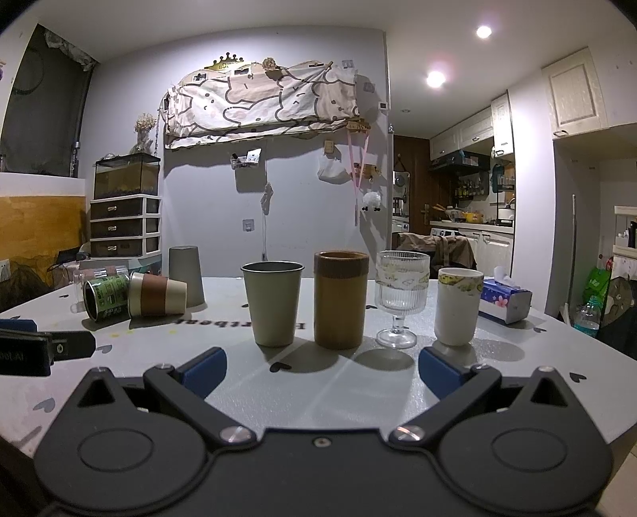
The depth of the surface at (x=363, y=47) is 1.20 m.
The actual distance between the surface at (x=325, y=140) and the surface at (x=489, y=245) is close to 1.57 m.
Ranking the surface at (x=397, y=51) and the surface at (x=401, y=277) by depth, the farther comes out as the surface at (x=397, y=51).
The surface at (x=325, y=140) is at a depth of 1.29 m.
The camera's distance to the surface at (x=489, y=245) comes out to 2.09 m.
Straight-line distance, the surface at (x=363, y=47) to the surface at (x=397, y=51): 0.35 m.
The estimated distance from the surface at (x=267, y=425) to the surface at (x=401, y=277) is 0.23 m.
